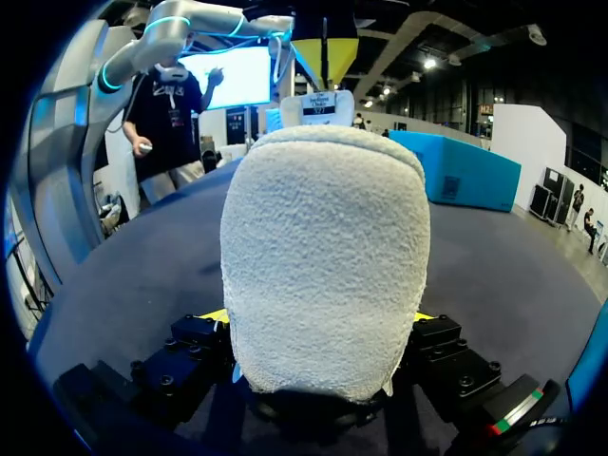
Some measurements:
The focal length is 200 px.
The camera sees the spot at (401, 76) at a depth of 495.0cm.
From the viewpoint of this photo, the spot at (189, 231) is 25.1cm away.
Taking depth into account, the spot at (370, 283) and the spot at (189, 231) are 28.6cm apart.
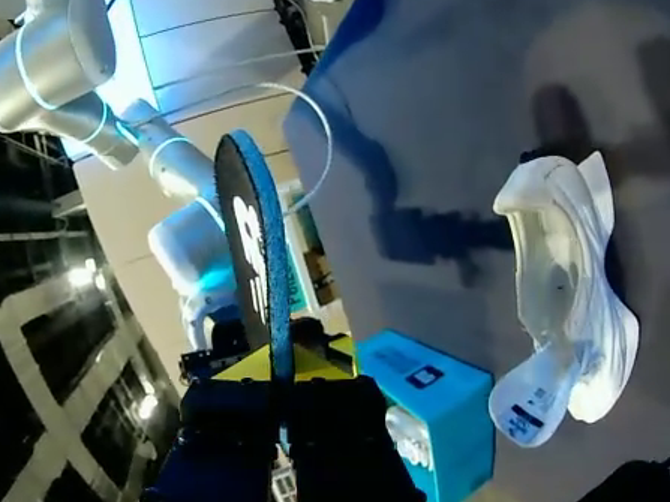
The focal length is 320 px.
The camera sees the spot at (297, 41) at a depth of 205.6cm.
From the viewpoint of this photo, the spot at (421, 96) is 39.2cm away.
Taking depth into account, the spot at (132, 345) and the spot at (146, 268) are 542.4cm apart.
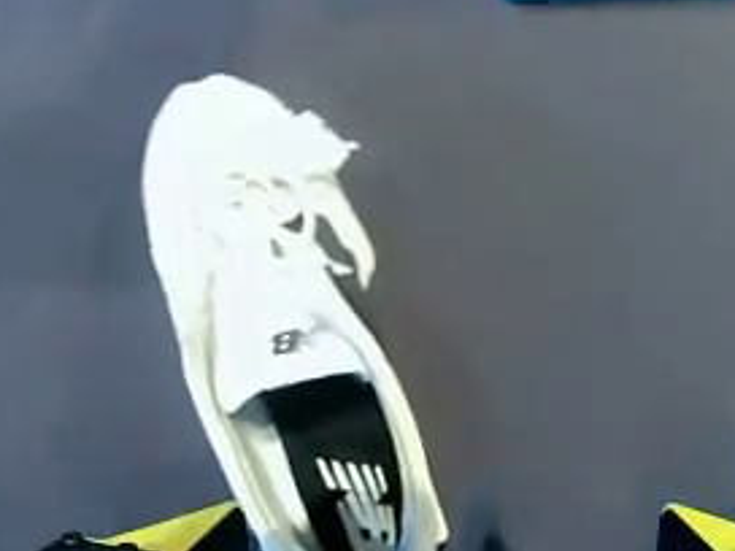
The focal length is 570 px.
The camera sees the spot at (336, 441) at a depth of 25.4cm.
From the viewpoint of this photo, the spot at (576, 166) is 35.2cm away.
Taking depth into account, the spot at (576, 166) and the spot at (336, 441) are 23.5cm apart.
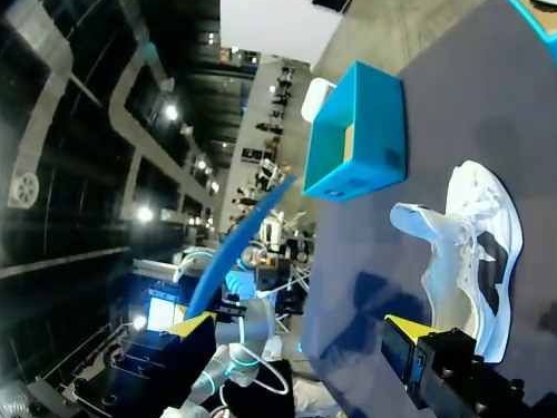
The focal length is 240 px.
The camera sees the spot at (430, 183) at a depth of 38.3cm.
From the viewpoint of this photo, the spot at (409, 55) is 157.7cm away.
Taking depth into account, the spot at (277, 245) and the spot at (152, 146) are 532.3cm apart.
